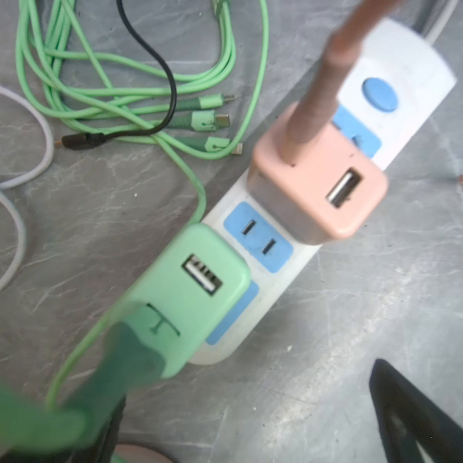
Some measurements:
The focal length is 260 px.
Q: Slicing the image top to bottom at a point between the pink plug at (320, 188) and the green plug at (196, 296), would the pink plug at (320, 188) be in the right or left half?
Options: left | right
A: right
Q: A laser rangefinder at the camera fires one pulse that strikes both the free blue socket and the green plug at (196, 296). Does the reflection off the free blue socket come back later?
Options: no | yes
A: yes
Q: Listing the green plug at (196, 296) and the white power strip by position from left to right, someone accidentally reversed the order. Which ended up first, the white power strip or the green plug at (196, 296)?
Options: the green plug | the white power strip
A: the white power strip
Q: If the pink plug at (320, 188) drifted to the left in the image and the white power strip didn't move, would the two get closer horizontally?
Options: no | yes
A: no
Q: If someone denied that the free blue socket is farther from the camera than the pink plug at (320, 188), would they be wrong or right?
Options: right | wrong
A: wrong
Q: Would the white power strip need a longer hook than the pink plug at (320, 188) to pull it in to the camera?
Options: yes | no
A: yes
